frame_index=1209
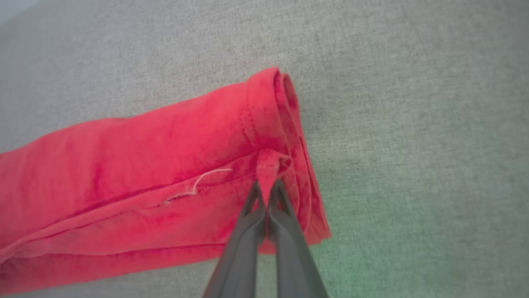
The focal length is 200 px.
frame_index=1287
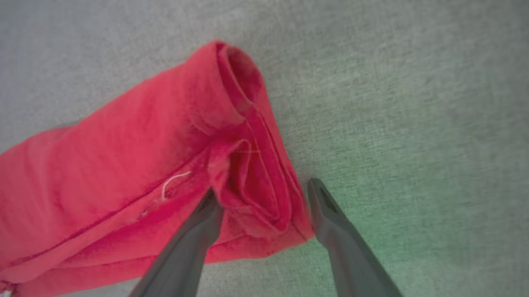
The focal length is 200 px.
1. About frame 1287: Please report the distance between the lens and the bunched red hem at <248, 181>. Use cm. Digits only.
9.3
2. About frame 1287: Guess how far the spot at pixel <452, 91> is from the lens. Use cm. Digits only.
7.8
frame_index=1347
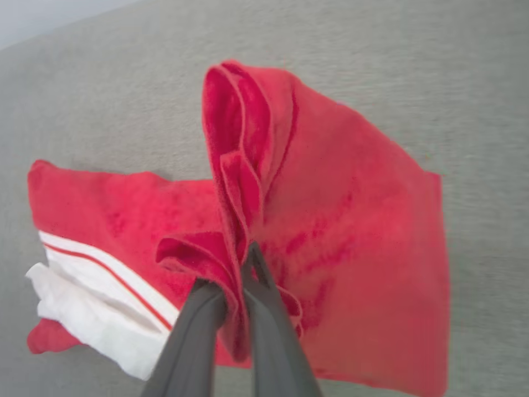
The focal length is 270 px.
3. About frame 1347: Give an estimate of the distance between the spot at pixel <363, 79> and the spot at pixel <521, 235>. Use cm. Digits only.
13.3
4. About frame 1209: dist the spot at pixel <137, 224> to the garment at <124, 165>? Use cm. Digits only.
3.5
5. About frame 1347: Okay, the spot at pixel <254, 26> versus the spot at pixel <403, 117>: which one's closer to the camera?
spot at pixel <403, 117>
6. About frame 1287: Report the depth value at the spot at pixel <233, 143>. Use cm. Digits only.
9.0
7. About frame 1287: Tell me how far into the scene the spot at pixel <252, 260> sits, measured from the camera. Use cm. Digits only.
10.9
